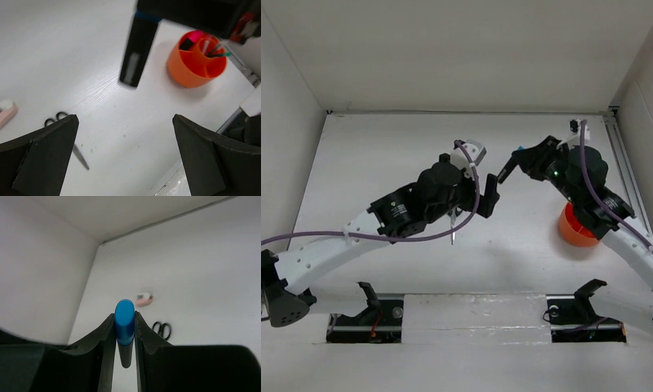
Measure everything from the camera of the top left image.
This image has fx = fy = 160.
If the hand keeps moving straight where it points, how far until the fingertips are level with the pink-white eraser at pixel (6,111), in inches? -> 5.0 inches
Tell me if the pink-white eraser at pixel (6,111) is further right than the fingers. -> No
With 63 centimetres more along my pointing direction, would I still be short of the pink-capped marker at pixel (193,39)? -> No
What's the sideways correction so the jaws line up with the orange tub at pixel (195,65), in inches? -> Right: 7.2 inches
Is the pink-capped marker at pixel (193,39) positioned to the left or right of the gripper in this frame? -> Right
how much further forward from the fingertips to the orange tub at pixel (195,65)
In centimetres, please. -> 26.3 centimetres
